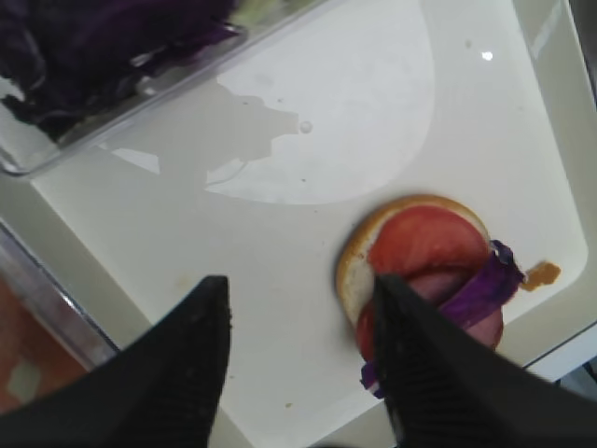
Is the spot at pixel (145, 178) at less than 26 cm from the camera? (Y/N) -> Y
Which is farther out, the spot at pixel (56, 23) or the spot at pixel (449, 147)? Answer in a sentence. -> Of the spot at pixel (56, 23) and the spot at pixel (449, 147), the one sitting further away is the spot at pixel (449, 147).
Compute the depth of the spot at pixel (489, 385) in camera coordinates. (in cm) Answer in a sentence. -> The camera sees the spot at pixel (489, 385) at a depth of 6.8 cm.
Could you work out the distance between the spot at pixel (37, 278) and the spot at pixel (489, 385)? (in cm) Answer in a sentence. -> The spot at pixel (489, 385) lies at a distance from the spot at pixel (37, 278) of about 20.4 cm.
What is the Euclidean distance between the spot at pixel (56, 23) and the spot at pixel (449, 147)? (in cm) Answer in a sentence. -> The straight-line distance between the spot at pixel (56, 23) and the spot at pixel (449, 147) is 18.0 cm.
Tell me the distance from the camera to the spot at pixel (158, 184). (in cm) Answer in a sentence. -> As far as I can tell, the spot at pixel (158, 184) is 20.9 cm from the camera.
